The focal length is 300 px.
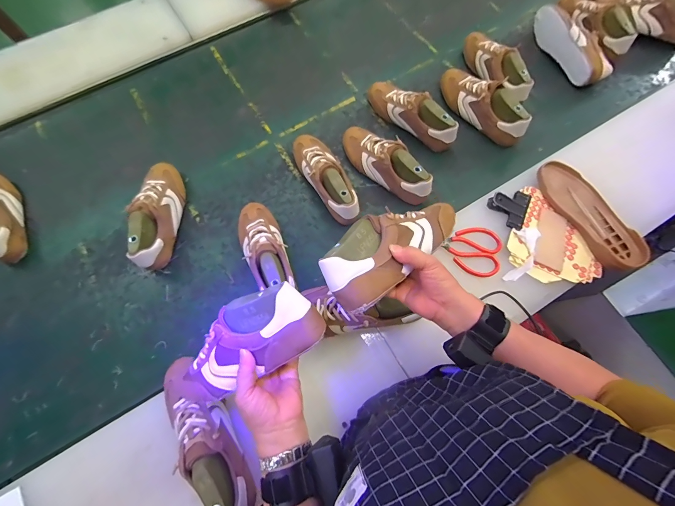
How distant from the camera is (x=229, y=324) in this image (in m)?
0.391

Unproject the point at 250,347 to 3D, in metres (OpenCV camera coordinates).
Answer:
(-0.106, 0.115, 0.372)

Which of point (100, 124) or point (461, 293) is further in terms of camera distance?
point (100, 124)

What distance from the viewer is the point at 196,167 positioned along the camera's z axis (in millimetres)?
772

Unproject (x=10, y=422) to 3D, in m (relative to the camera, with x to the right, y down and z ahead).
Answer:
(-0.625, 0.325, 0.581)

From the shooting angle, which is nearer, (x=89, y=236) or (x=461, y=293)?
(x=461, y=293)

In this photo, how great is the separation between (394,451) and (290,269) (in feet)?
1.398

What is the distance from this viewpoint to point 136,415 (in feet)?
1.822

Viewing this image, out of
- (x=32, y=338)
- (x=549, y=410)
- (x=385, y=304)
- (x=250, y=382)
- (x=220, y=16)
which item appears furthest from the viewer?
(x=220, y=16)

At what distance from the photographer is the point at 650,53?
85.5cm

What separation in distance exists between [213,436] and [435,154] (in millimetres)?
768

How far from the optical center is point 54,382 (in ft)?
1.980

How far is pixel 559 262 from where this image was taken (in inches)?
23.81

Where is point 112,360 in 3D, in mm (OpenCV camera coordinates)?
(-456, 218, 614)

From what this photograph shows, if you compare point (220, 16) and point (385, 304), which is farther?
point (220, 16)

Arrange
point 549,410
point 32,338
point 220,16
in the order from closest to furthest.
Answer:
point 549,410 < point 32,338 < point 220,16

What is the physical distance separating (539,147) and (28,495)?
123.5 cm

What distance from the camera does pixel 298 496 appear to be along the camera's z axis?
323 mm

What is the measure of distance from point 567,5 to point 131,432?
1.501 metres

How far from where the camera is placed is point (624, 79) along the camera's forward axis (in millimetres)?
831

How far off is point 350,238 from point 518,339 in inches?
9.36

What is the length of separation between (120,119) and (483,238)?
976 mm

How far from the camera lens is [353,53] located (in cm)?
97.6
